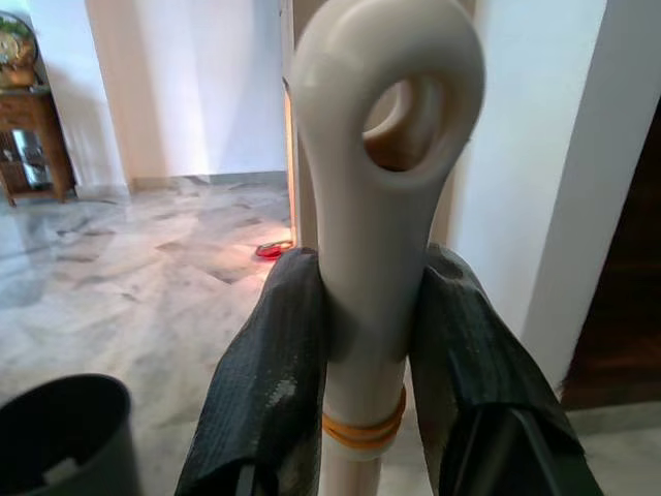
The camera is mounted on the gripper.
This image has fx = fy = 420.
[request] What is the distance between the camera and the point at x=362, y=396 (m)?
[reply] I'd say 0.093 m.
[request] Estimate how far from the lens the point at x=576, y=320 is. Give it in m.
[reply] The depth is 0.884 m.
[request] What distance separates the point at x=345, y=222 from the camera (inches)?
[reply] Close to 2.7 in.
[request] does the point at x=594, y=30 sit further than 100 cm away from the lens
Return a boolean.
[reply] False
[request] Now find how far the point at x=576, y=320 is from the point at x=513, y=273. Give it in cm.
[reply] 15.7 cm
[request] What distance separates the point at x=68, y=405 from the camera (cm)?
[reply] That's 89.6 cm.
